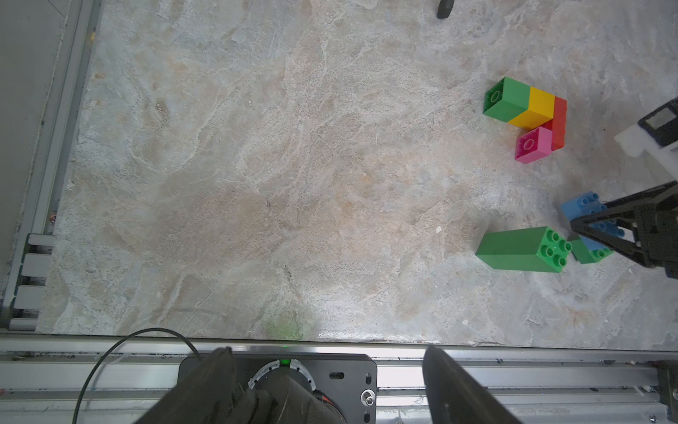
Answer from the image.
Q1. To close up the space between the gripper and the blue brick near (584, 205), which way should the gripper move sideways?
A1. right

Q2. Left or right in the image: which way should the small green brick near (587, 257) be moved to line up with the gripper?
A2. left

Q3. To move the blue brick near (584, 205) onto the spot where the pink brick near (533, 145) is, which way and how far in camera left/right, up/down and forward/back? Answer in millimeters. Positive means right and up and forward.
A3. -66, 73, 1

